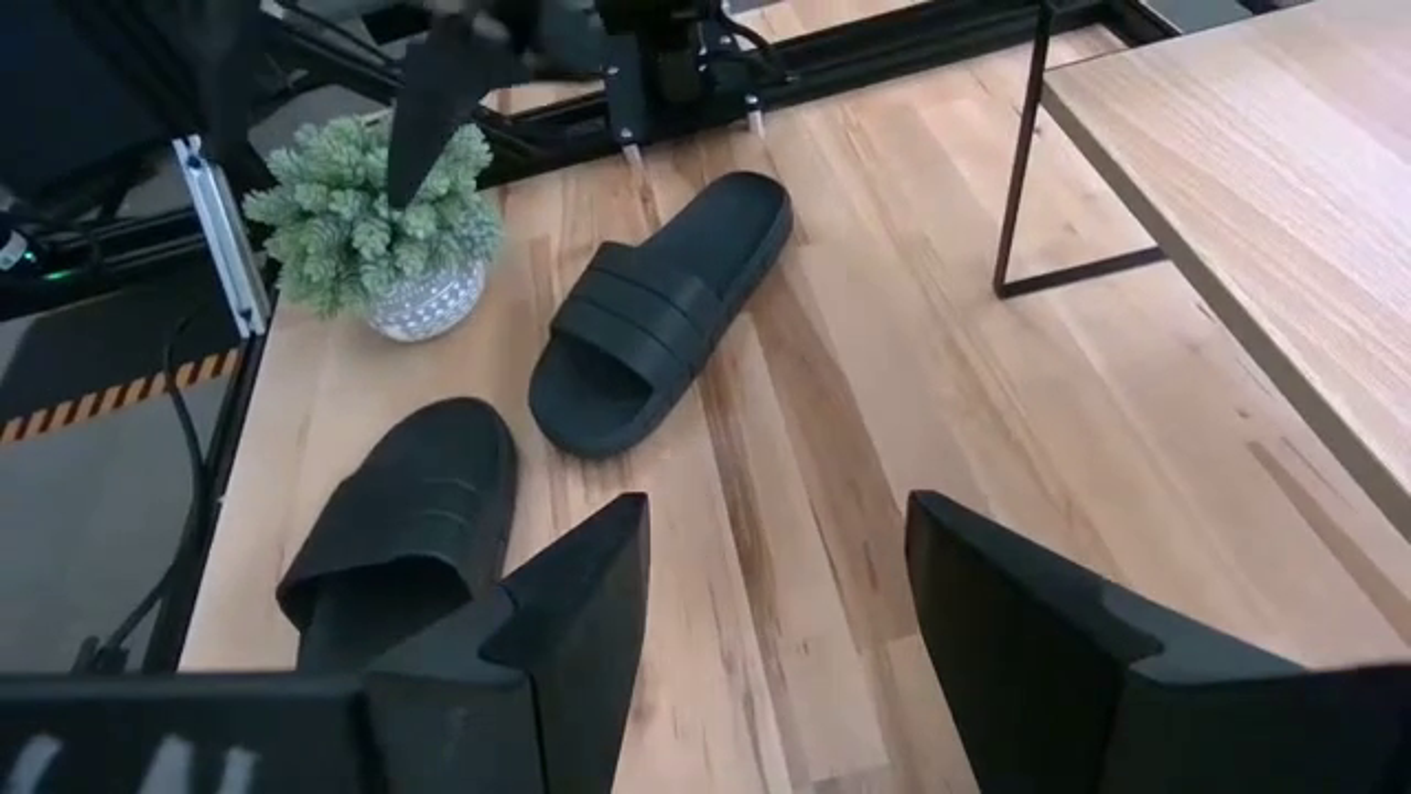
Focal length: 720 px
Grasp planning: width of the black slide near [653, 301]? Measure in millimetres.
Answer:
90
